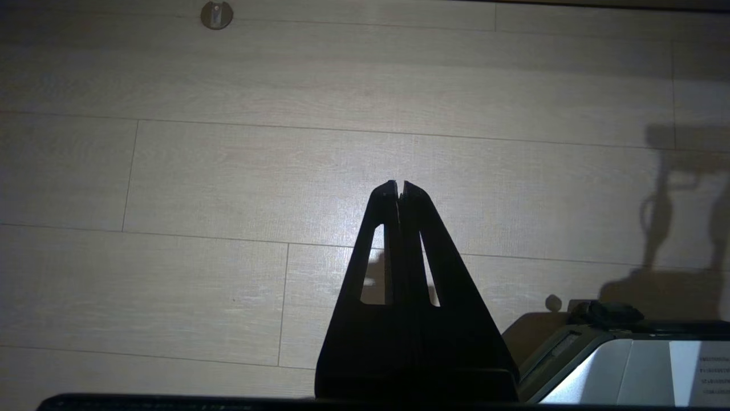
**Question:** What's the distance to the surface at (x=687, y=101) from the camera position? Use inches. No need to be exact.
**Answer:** 25

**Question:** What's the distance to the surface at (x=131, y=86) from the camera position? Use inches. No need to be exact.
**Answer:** 26

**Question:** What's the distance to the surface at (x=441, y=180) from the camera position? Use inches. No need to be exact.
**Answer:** 24

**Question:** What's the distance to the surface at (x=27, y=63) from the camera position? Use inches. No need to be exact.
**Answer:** 26

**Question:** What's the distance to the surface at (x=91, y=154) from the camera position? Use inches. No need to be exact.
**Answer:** 25

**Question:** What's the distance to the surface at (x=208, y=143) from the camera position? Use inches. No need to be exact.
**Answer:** 25

